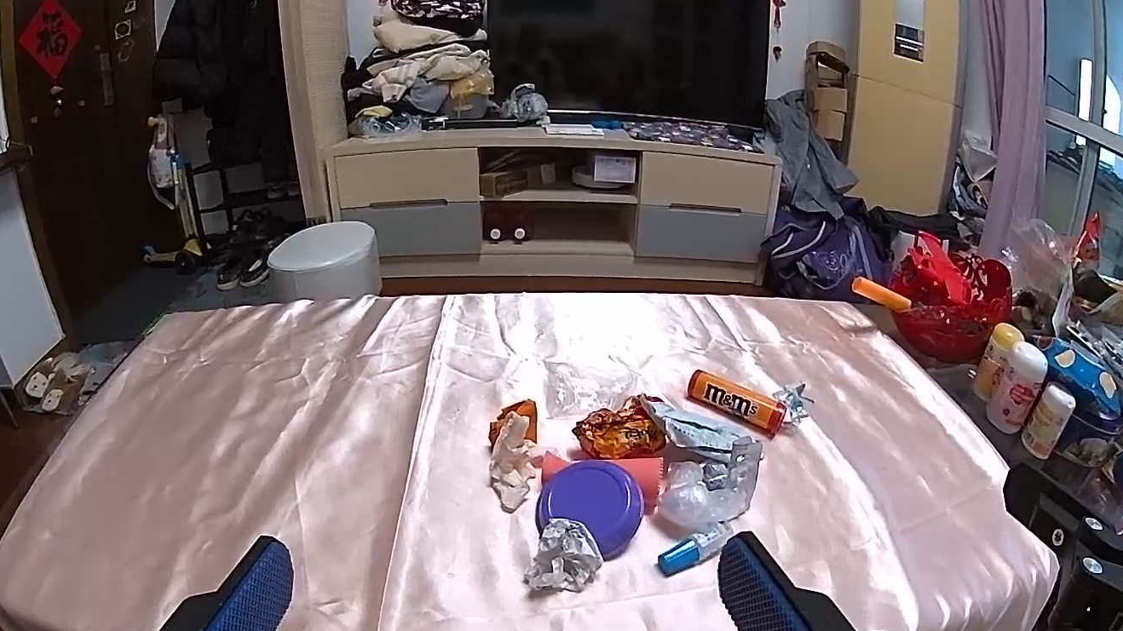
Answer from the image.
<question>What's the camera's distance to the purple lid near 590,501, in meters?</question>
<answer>0.36 meters or so.</answer>
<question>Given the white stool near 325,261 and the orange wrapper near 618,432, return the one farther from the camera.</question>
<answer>The white stool is further away.</answer>
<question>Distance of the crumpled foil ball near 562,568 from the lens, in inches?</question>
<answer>12 inches from the camera.</answer>
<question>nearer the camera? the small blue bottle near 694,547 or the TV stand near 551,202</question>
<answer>The small blue bottle is closer to the camera.</answer>
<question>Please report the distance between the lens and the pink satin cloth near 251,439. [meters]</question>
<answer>Close to 0.45 meters.</answer>
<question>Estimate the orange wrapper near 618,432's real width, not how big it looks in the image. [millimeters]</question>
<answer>Just about 41 millimeters.</answer>
